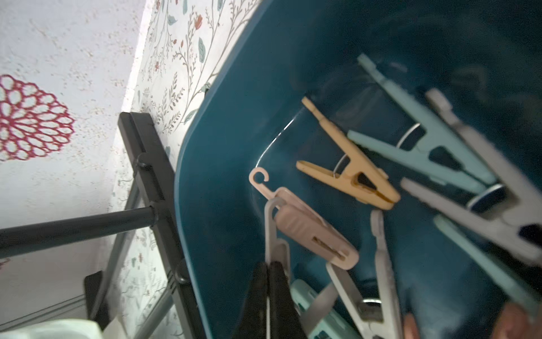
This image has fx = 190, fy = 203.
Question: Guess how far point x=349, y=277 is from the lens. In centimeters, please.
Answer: Depth: 10.9 centimeters.

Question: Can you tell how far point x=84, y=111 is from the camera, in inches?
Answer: 15.5 inches, roughly.

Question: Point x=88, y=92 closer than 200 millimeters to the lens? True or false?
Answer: false

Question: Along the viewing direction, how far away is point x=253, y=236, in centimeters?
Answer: The depth is 14.9 centimeters.

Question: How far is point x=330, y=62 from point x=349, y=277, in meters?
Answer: It comes to 0.117 meters.

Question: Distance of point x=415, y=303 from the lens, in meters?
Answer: It's 0.097 meters away.

